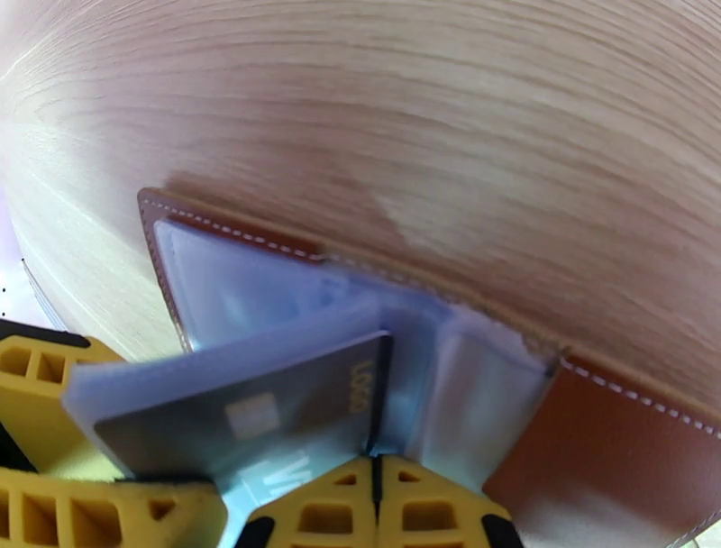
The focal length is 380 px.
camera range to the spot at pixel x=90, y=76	3.1 inches
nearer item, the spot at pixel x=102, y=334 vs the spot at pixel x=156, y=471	the spot at pixel x=156, y=471
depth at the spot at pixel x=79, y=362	2.8 inches
